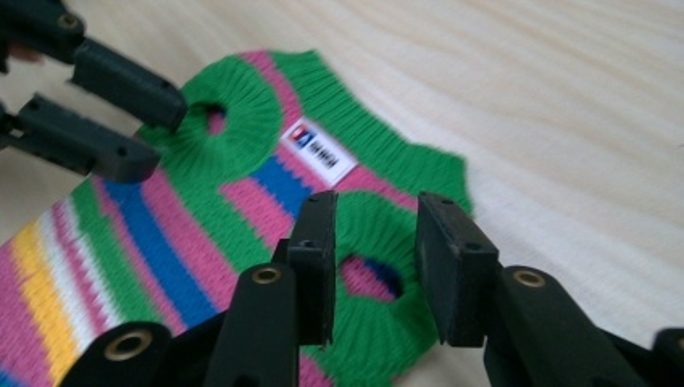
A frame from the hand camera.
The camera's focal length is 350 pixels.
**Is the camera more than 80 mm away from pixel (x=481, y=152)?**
yep

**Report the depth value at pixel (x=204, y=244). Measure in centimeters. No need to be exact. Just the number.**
15

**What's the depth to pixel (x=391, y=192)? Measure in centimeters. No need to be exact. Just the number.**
12

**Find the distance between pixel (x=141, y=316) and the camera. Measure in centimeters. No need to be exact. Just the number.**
14

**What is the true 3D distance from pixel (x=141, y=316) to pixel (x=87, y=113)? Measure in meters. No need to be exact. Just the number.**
0.13

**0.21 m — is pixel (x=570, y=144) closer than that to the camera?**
yep

